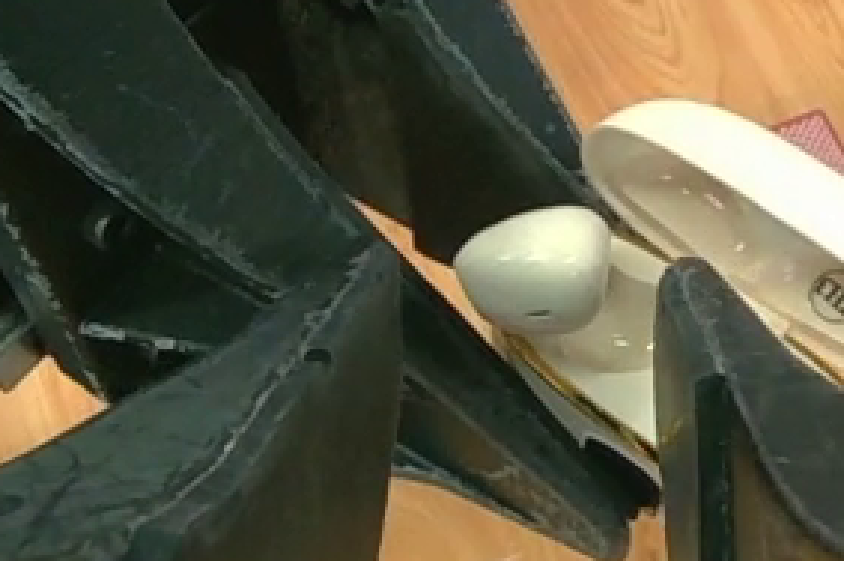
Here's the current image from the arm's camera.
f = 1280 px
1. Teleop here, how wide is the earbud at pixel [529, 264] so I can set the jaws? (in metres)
~0.018 m
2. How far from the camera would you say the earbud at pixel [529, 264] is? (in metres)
~0.152 m
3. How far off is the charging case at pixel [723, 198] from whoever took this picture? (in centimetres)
~15.2 cm
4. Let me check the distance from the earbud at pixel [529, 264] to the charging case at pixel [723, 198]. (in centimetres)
~2.4 cm
